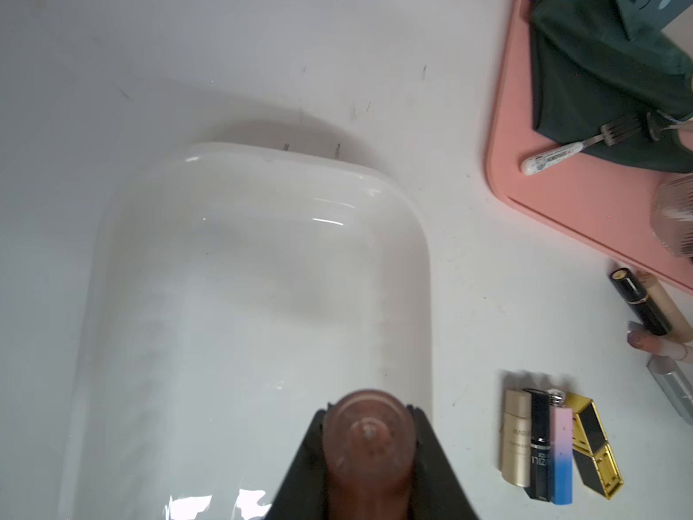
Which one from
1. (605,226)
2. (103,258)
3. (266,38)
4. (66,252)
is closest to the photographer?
(103,258)

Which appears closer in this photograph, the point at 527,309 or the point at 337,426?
the point at 337,426

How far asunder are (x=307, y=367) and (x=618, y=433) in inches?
12.53

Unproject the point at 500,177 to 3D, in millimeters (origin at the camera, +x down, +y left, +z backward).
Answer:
(-73, -146, -270)

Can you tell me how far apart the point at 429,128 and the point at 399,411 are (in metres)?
0.243

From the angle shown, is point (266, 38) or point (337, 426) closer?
point (337, 426)

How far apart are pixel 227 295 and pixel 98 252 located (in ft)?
0.251

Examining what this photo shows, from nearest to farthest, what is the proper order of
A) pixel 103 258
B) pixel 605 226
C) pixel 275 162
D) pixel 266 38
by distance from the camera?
pixel 103 258 < pixel 275 162 < pixel 266 38 < pixel 605 226

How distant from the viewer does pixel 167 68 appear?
21.2cm

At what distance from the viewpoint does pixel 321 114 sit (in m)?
0.236

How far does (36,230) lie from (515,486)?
1.233ft

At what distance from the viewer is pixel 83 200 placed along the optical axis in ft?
0.628

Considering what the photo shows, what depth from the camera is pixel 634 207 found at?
317mm

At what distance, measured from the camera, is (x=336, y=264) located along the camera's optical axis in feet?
0.728

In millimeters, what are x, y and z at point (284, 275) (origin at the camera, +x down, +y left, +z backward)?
(10, 42, -212)

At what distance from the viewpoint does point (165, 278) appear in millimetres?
195

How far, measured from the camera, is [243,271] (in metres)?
0.206

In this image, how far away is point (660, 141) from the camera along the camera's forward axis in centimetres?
33.1

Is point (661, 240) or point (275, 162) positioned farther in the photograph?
point (661, 240)

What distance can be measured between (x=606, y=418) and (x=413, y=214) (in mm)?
293

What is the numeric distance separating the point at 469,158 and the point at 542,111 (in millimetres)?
97

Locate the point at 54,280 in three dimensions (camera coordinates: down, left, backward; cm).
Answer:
(1.1, 16.4, -18.3)

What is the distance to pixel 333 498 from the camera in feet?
0.205
